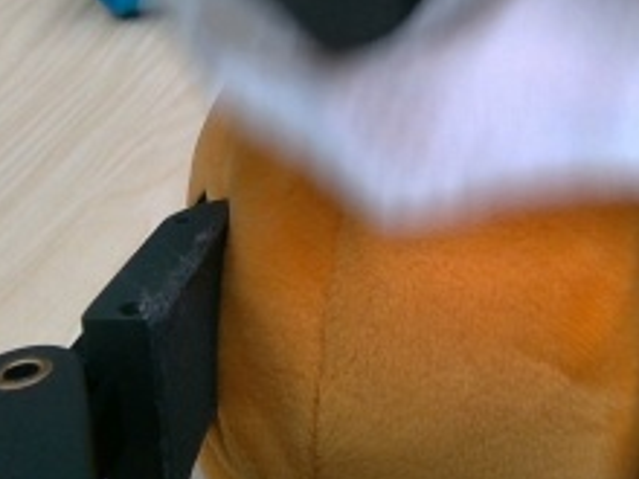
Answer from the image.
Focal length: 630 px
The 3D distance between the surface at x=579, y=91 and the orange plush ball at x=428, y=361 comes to 0.046 m.
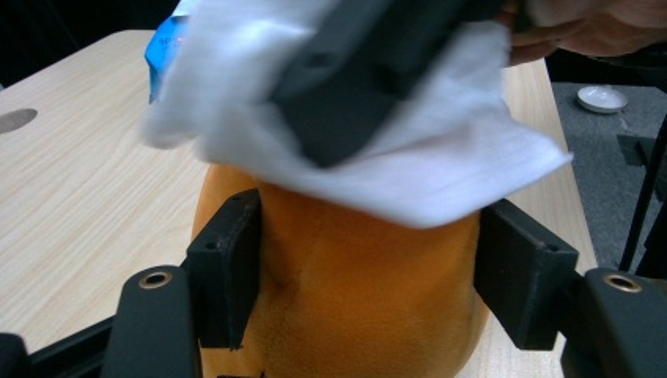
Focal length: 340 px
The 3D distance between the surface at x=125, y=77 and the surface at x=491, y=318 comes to 0.446 m.
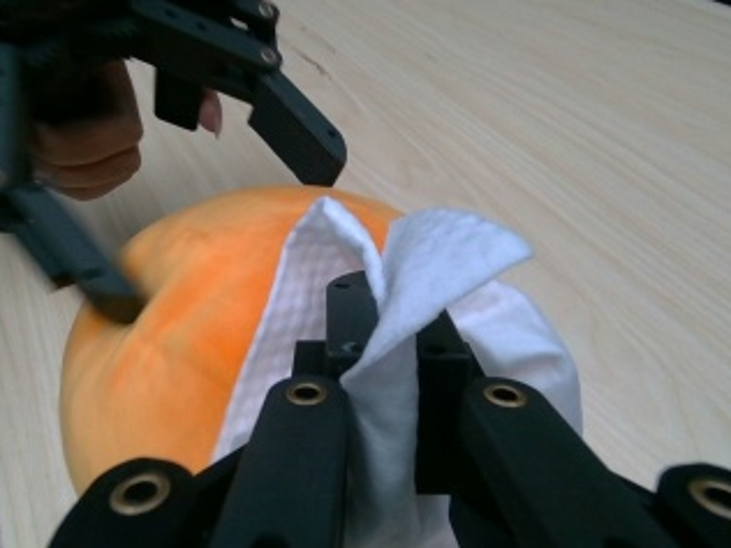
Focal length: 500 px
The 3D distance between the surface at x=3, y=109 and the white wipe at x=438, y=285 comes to 0.122 m.
